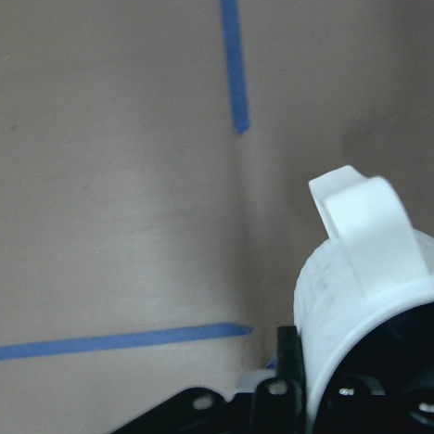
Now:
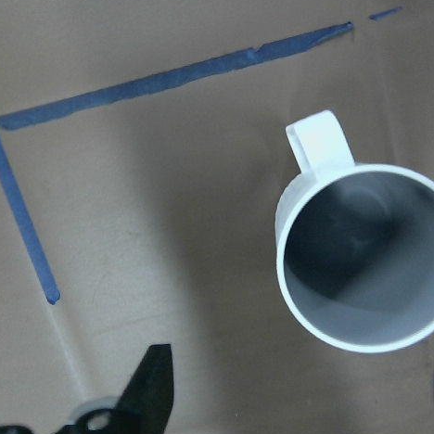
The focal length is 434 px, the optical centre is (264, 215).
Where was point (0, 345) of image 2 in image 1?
[171, 169]
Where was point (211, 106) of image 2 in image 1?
out of view
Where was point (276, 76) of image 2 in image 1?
out of view
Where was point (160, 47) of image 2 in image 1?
out of view
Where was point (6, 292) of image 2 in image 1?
[192, 105]
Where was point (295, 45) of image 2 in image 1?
out of view
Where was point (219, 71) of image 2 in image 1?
out of view
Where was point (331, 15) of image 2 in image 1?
out of view
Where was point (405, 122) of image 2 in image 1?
out of view
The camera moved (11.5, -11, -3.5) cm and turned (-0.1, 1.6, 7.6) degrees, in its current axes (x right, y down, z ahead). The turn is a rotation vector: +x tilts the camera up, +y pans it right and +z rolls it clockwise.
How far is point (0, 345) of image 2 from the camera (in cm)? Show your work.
Match in image 1: (171, 169)
Lens distortion: small
Without the rotation = (171, 169) rotated by (0.1, -1.6, -7.6) degrees = (153, 182)
Disparity in y = 182 - 345 = -163 px
Pixels from centre = 182 - 215 = -33 px
Depth = (focal length * move down - pixels from centre * move ahead) / disparity = (434 * (-11) - (-33) * (-3.5)) / (-163) = (-4774 - 115.5) / (-163) = -4889.5 / (-163) = 30.0 cm
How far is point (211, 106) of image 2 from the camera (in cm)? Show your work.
Match in image 1: out of view, so can't triangulate
Depth by eye: about 26.3 cm
